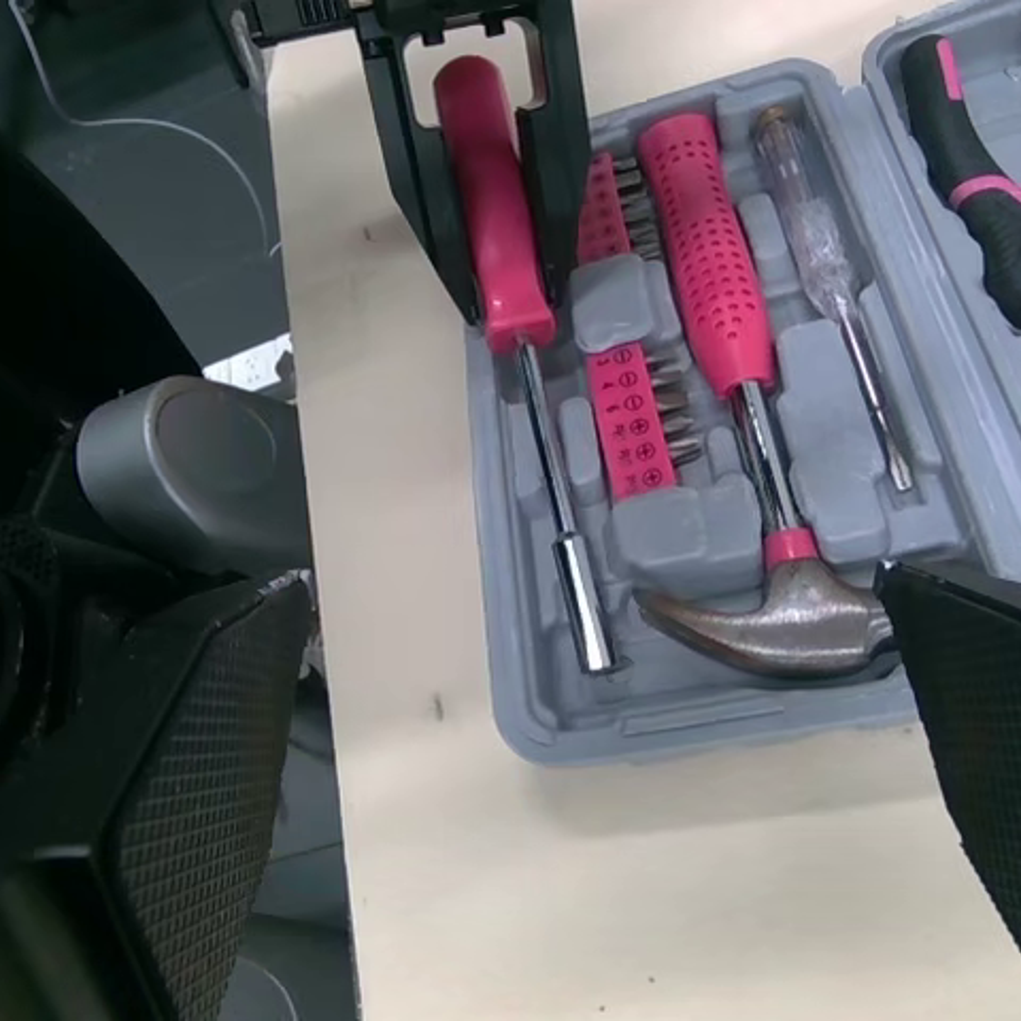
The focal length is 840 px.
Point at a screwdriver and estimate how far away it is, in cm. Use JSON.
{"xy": [471, 94], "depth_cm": 21.4}
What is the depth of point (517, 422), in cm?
22.6
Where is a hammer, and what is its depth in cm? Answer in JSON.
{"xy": [819, 628], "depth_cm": 18.2}
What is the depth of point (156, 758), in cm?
6.1
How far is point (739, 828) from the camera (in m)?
0.193
